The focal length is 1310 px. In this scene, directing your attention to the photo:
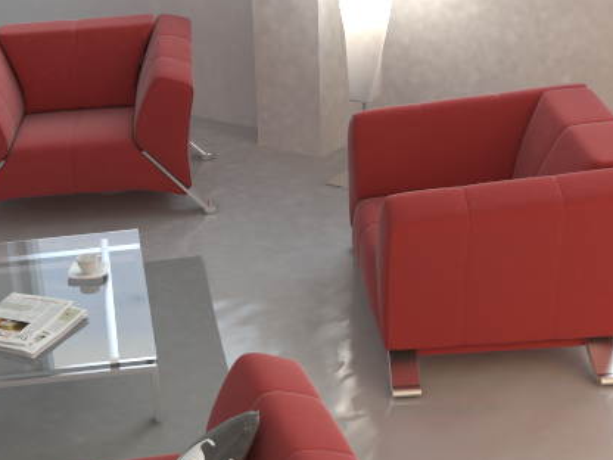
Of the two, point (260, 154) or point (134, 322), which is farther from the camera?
point (260, 154)

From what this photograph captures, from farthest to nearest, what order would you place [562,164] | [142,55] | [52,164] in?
[142,55]
[52,164]
[562,164]

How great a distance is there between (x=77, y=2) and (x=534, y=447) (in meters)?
4.45

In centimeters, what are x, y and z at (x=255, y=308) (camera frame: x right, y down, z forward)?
(-20, 32, 526)

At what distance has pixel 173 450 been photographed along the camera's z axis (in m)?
4.31

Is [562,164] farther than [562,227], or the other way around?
[562,164]

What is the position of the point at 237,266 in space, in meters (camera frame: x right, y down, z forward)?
(-0.30, 0.16, 5.63)

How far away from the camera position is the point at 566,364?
480cm

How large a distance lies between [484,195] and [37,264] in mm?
1731

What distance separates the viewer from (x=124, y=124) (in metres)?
6.19

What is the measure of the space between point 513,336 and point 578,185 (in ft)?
1.89

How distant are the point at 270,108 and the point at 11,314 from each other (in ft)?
8.58

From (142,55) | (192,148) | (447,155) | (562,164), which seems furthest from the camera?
(192,148)

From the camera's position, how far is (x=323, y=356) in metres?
4.90

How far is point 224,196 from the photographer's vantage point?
20.8 feet

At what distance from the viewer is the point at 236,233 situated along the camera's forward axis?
234 inches

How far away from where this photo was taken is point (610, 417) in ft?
14.7

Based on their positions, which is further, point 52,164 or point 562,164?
point 52,164

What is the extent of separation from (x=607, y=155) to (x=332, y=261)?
1.41m

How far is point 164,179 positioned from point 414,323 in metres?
1.86

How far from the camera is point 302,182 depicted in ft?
21.3

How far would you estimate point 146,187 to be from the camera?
238 inches

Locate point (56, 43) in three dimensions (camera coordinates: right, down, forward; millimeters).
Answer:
(-1236, -924, 6455)
